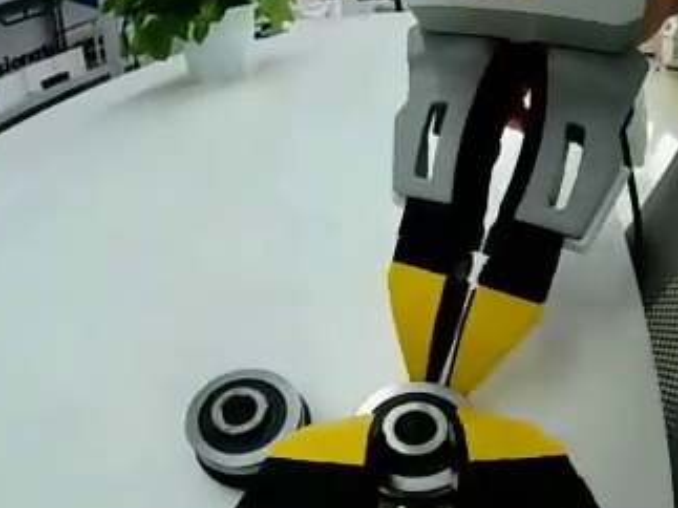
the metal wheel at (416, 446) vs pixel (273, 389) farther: pixel (273, 389)
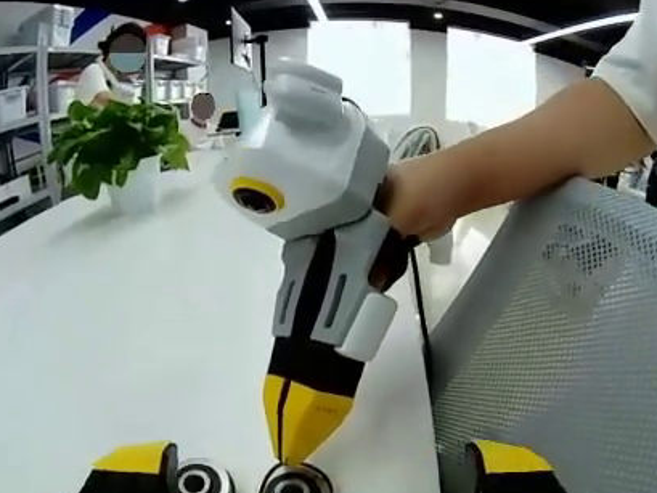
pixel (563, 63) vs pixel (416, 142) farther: pixel (563, 63)
